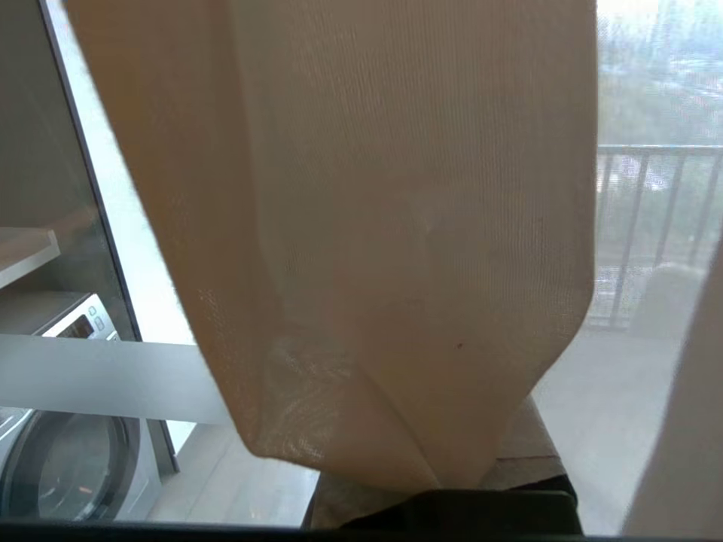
The surface at column 44, row 485 appears at a camera distance of 1.19 meters.
In the real scene, the surface at column 71, row 79 and the surface at column 7, row 464 are separated by 0.94 meters, point to point.
As for the surface at column 7, row 464 and the surface at column 105, row 382, the farther away is the surface at column 7, row 464.
The surface at column 125, row 293 is at a depth of 1.52 meters.
In camera coordinates, the surface at column 140, row 479 has a depth of 1.57 meters.
From the lens, the surface at column 71, row 79 is about 1.27 meters away.
